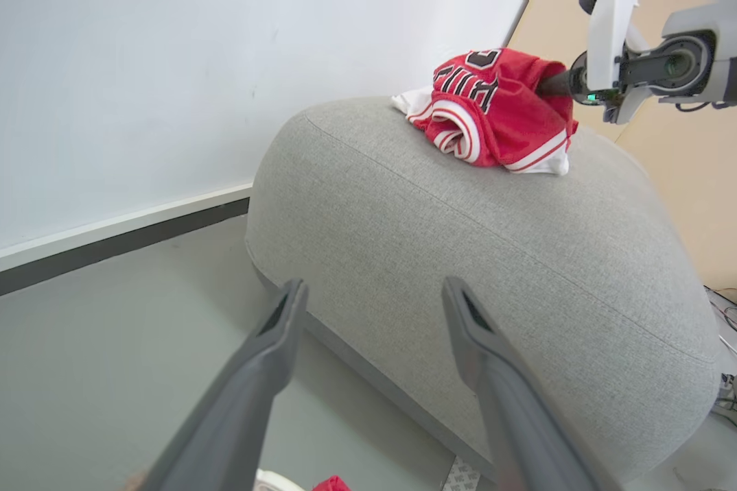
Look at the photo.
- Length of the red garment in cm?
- 19.7 centimetres.
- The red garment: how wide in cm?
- 12.3 centimetres.
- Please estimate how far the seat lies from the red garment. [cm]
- 14.5 centimetres.
